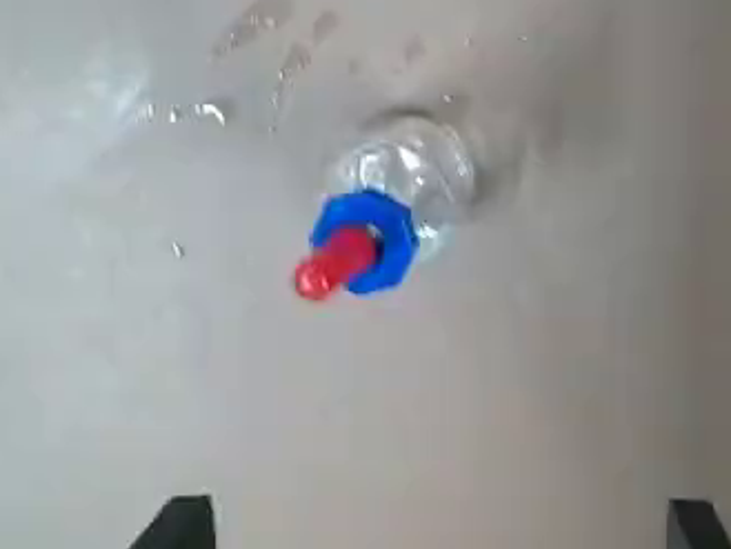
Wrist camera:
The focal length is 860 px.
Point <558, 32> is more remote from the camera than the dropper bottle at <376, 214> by 7 centimetres.
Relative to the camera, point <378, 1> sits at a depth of 37 centimetres.
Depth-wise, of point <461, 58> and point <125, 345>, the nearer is point <461, 58>.
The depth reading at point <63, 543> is 50 centimetres.
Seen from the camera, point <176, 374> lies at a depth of 45 centimetres.
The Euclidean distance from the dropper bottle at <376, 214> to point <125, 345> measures 21 centimetres.
